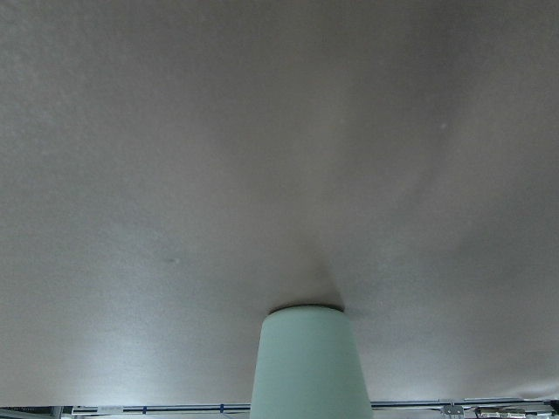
### Work out how far point (364, 332) is from the camera's viewpoint.
A) 193mm B) 310mm
B) 310mm

### Tell me how much more distant point (122, 249) is than point (131, 111).
A) 203mm B) 120mm C) 344mm D) 70mm
D) 70mm

### the depth at point (116, 208)?
A) 209mm B) 145mm
B) 145mm

### Depth of point (370, 81) from the viewer?
A) 45mm B) 20mm C) 98mm
C) 98mm

### Guess how far point (376, 279) is from the lens.
A) 120mm B) 213mm C) 376mm
B) 213mm

